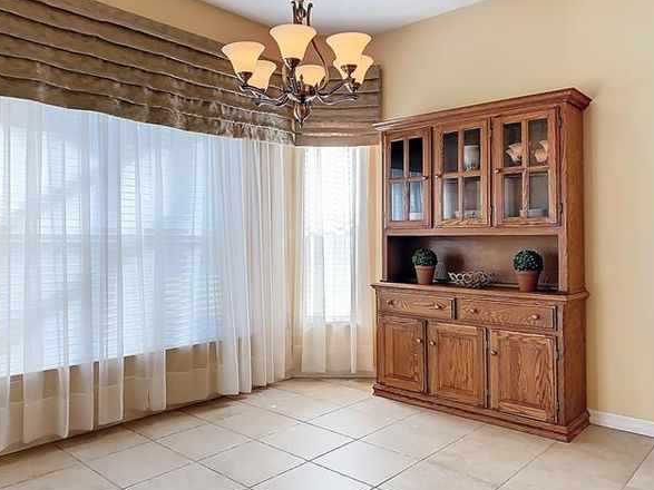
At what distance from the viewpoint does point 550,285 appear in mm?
3625

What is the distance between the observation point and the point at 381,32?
439cm

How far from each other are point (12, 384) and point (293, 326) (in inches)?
85.6

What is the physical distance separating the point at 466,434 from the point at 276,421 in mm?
1128

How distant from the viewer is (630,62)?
132 inches

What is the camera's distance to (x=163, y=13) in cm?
349

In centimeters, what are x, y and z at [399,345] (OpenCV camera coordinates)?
(49, 70, 391)

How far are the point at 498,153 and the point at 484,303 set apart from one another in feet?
3.06

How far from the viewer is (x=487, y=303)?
3489 millimetres

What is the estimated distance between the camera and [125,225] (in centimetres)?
325

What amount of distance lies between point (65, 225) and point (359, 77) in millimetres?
1769

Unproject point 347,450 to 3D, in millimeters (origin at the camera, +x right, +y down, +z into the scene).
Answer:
(100, 1112, 3020)

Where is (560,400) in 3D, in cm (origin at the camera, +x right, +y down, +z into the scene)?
(130, 87, 323)

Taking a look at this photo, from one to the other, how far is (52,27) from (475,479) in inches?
125

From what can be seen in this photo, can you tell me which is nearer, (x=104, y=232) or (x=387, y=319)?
(x=104, y=232)

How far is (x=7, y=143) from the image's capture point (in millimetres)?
2702

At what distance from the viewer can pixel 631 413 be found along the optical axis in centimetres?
340

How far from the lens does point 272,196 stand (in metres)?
4.19

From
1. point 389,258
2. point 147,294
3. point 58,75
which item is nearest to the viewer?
point 58,75

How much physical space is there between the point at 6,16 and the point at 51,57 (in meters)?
0.28

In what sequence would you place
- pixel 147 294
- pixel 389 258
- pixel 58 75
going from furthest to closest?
pixel 389 258
pixel 147 294
pixel 58 75

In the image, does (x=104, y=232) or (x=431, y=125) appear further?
(x=431, y=125)
